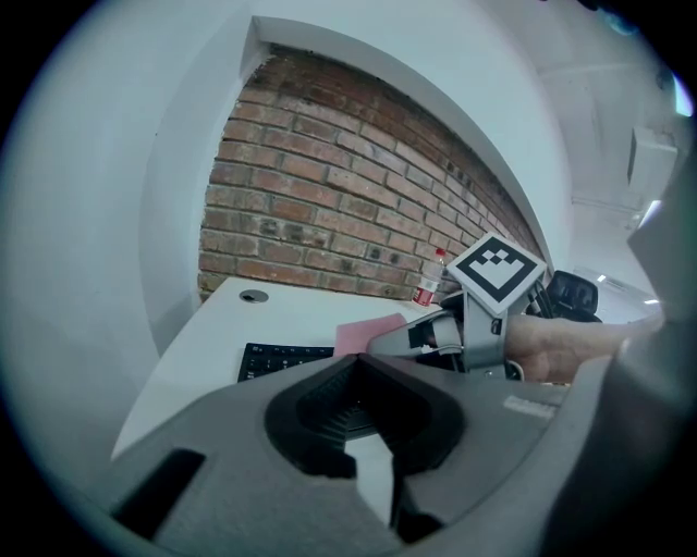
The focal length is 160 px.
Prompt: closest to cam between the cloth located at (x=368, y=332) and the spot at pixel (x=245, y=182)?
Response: The cloth located at (x=368, y=332).

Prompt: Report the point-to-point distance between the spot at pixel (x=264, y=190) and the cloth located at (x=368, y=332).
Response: 41.8 cm.

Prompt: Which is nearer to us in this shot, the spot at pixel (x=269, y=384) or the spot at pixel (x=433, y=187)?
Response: The spot at pixel (x=269, y=384).

